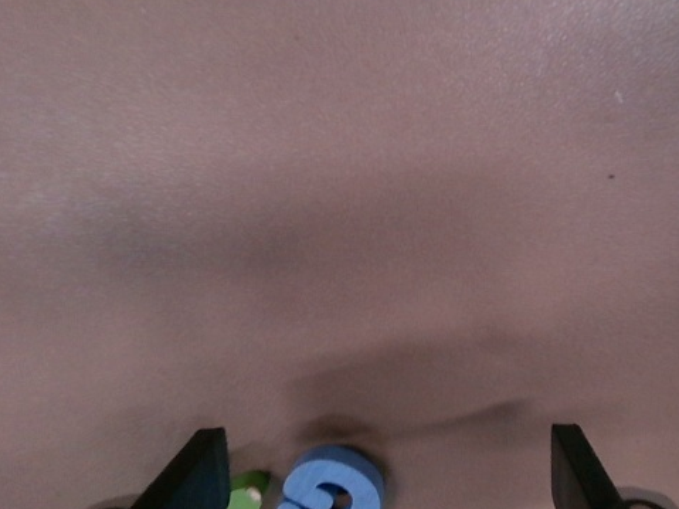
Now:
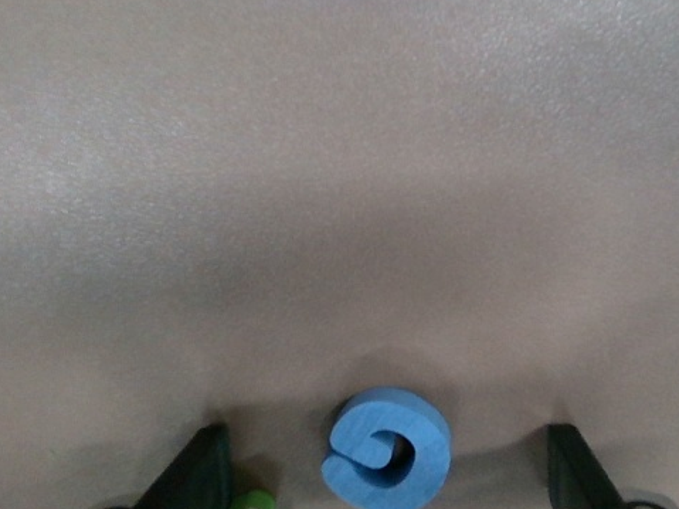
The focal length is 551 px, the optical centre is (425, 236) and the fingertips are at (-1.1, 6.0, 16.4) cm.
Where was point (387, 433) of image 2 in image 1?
[329, 485]
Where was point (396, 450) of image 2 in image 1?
[336, 498]
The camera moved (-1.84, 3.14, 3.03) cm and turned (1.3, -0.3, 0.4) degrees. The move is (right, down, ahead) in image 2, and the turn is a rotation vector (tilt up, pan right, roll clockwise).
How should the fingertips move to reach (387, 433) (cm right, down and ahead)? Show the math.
Same point in image 1: (329, 485)
Lens distortion: small
Corrected for the turn = (329, 485) rotated by (-1.3, 0.3, -0.4) degrees = (333, 501)
Parallax in y = 501 - 433 = 68 px
Pixels from centre = 501 - 236 = 265 px
Depth = (focal length × move down - pixels from centre × move ahead) / parallax = (551 × 3.14 - 265 × 3.03) / 68 = (1730.14 - 802.95) / 68 = 927.19 / 68 = 13.6 cm
Right of the camera = (x - centre x) × depth / focal length = (387 - 425) × 13.6 / 551 = -0.9 cm
Down from the camera = (y - centre y) × depth / focal length = (433 - 236) × 13.6 / 551 = 4.9 cm
From the fingertips = (right, down, depth) - fingertips = (-0.9, 4.9, 13.6) - (-1.1, 6.0, 16.4) = (0.2, -1.1, -2.8) cm
Would the fingertips close on that exact spot? maybe
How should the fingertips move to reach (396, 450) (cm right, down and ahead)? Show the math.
Same point in image 1: (336, 498)
Lens distortion: small
Corrected for the turn = (336, 498) rotated by (-1.3, 0.3, -0.4) degrees = (340, 514)
Parallax in y = 514 - 450 = 64 px
Pixels from centre = 514 - 236 = 278 px
Depth = (focal length × move down - pixels from centre × move ahead) / parallax = (551 × 3.14 - 278 × 3.03) / 64 = (1730.14 - 842.34) / 64 = 887.8 / 64 = 13.9 cm
Right of the camera = (x - centre x) × depth / focal length = (396 - 425) × 13.9 / 551 = -0.7 cm
Down from the camera = (y - centre y) × depth / focal length = (450 - 236) × 13.9 / 551 = 5.4 cm
From the fingertips = (right, down, depth) - fingertips = (-0.7, 5.4, 13.9) - (-1.1, 6.0, 16.4) = (0.4, -0.6, -2.5) cm
Would the fingertips close on that exact spot? yes
